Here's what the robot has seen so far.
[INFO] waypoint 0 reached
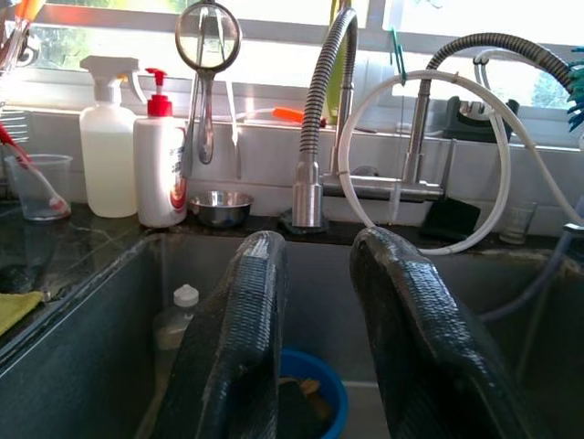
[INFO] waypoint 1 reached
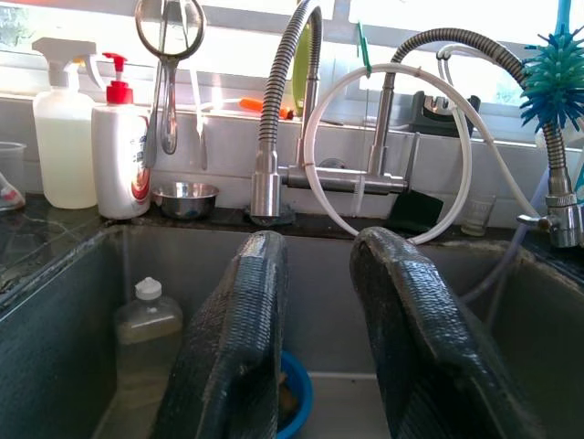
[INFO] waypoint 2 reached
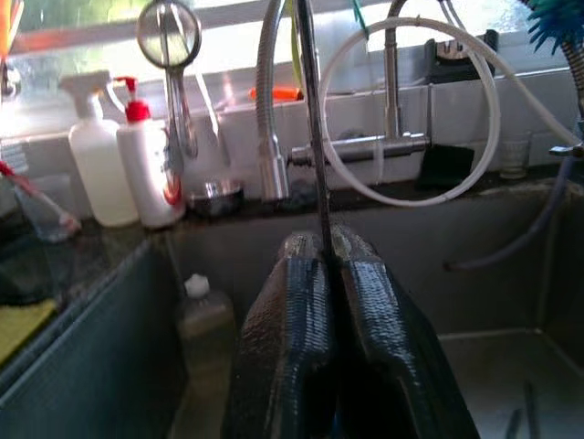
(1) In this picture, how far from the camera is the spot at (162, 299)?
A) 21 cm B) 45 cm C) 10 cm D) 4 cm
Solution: B) 45 cm
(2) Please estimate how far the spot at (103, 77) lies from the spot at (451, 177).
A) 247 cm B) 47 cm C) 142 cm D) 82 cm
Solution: B) 47 cm
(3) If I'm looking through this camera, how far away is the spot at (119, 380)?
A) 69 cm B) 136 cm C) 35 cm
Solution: C) 35 cm
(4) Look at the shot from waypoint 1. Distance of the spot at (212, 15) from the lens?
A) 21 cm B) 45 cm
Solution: B) 45 cm
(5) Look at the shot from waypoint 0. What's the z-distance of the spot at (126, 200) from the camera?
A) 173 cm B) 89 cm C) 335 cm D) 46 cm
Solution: D) 46 cm
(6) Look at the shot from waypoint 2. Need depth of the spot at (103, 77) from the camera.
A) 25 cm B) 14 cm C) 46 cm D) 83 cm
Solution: C) 46 cm
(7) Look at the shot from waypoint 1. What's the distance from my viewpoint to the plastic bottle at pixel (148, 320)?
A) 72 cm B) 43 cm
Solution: B) 43 cm
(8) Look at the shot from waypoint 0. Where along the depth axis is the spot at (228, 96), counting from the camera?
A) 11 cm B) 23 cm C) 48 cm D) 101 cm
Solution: C) 48 cm
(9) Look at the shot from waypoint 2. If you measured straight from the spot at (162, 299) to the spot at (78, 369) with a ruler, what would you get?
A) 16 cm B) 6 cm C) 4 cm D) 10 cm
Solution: A) 16 cm
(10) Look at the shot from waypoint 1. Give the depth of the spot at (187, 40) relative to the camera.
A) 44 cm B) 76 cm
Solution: A) 44 cm
